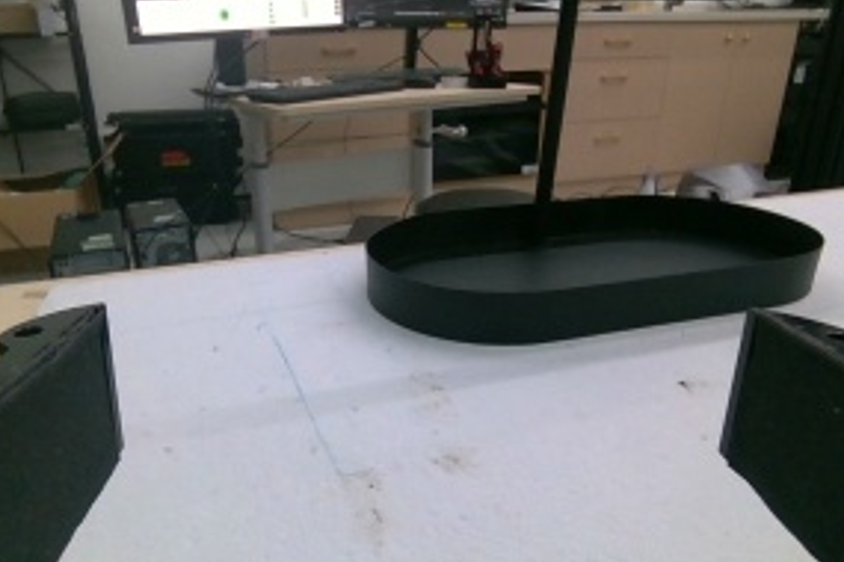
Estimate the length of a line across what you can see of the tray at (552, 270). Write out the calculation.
Physical span ~ 25.8 cm
Edge pixels: (367, 283), (819, 254)
Span in pixels = sqrt((819 - 367)**2 + (283 - 254)**2) = 453 px
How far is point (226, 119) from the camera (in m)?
2.691
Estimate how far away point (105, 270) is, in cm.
148.9
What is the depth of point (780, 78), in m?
3.006
